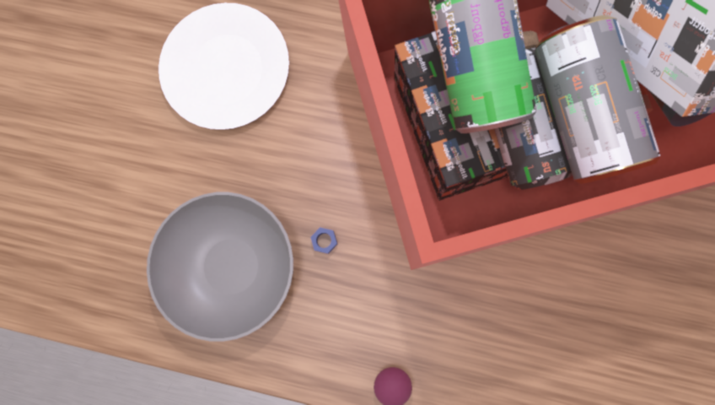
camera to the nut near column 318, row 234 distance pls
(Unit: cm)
Approximately 61.5 cm

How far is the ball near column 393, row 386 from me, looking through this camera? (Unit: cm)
Approximately 56.3 cm

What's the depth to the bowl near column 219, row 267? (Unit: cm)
Approximately 62.6 cm

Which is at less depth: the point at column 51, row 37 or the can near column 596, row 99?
The can near column 596, row 99

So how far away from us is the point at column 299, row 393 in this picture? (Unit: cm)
Approximately 60.6 cm

